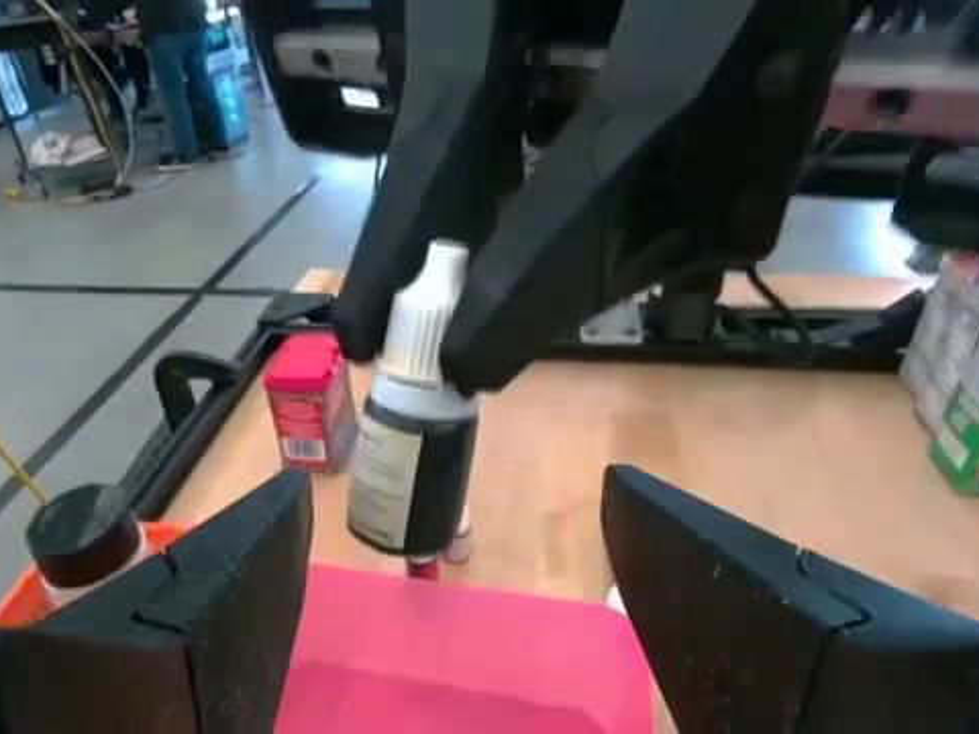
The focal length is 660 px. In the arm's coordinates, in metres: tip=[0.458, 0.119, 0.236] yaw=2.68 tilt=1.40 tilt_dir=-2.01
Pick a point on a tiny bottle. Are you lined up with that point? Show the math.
Tiny bottle: at (413, 457)
Spot straight below the gripper: (454, 489)
Offset right in the image ≈ -0.007 m
Offset up in the image ≈ -0.004 m
Image right, in the arm's axes = (cos(yaw), sin(yaw)) = (cos(2.68), sin(2.68)) = (-0.895, 0.445)
Image up, in the arm's axes = (-sin(yaw), cos(yaw)) = (-0.445, -0.895)
Move = offset right × image right + offset up × image up = -0.007 × (-0.895, 0.445) + (-0.004) × (-0.445, -0.895) = (0.008, 0.000) m
Target = tip + move = (0.458, 0.119) + (0.008, 0.000) = (0.466, 0.119) m
Length of the move = √(0.008² + 0.000²) = 0.008 m
Lined up (within 0.02 m)? 0.008 < 0.02, so yes
